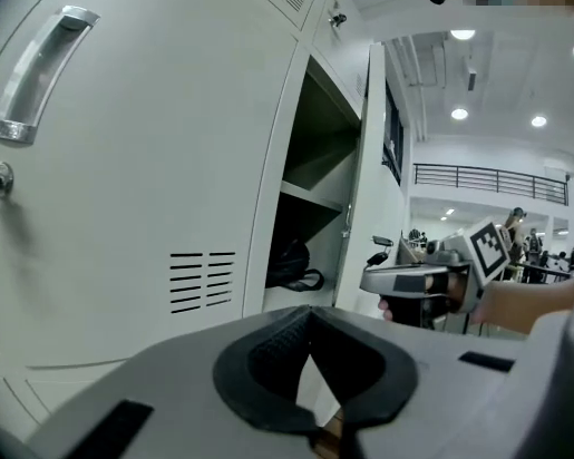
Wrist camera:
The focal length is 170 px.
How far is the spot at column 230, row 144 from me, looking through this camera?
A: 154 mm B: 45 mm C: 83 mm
A
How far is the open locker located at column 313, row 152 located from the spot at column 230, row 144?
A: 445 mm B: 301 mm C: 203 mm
A
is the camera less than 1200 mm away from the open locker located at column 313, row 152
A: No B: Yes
B
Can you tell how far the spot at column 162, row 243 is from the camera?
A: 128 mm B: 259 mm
A
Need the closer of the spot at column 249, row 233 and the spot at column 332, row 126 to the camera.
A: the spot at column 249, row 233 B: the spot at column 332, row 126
A
